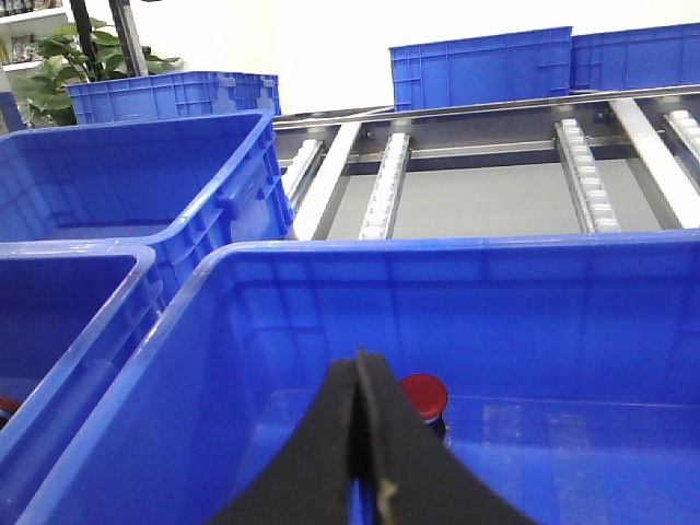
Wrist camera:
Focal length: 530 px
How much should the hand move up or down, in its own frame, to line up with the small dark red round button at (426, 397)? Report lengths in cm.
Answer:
You'd move 15cm down.
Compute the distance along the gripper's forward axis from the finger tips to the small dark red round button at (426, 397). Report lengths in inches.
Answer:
About 8in, forward only.
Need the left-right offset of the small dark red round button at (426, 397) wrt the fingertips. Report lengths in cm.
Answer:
Something like 5cm right.
